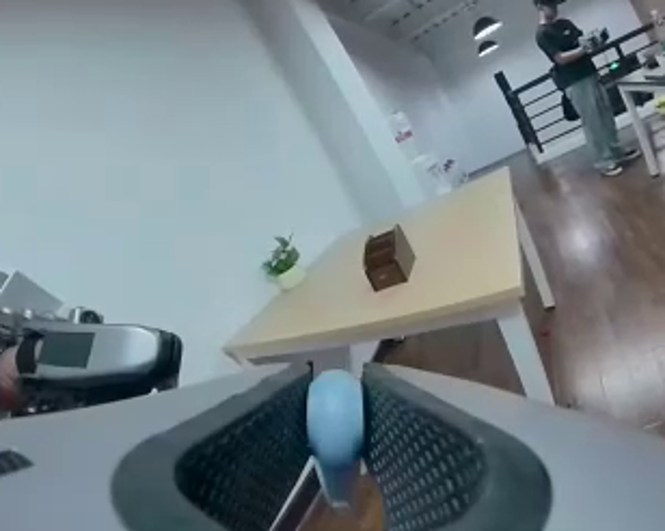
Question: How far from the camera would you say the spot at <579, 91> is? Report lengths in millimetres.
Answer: The range from the camera to the spot at <579, 91> is 1914 millimetres.

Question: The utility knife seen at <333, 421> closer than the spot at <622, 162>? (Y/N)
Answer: Y

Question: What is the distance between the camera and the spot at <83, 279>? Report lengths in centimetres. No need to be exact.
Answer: Relative to the camera, the spot at <83, 279> sits at a depth of 86 centimetres.

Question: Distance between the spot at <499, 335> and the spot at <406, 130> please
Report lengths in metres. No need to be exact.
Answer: The straight-line distance between the spot at <499, 335> and the spot at <406, 130> is 1.87 metres.

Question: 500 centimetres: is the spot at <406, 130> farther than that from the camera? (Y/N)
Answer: N

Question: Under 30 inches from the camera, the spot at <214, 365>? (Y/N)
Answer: N

